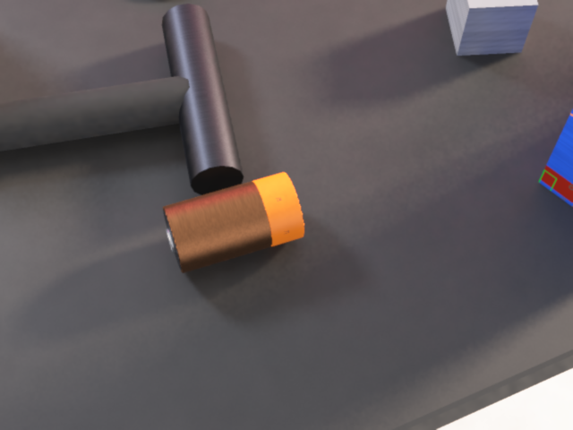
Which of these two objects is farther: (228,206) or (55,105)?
(55,105)

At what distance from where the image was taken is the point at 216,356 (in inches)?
15.81

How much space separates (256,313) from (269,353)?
0.02 meters

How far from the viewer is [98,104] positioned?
445 millimetres

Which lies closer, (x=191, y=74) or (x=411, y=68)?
(x=191, y=74)

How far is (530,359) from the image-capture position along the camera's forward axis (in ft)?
1.32

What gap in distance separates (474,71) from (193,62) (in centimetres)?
15.8

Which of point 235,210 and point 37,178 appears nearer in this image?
point 235,210

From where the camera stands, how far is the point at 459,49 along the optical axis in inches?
19.44

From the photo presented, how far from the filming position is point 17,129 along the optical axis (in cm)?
44.1

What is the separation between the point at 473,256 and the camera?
430 mm

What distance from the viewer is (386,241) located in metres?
0.43

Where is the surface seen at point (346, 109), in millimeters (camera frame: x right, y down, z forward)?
(32, -57, 477)

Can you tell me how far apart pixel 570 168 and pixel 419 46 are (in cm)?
12.2

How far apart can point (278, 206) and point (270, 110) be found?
87 mm

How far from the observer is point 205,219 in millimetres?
401

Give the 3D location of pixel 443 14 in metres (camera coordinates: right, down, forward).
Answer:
(0.093, -0.118, 0.514)
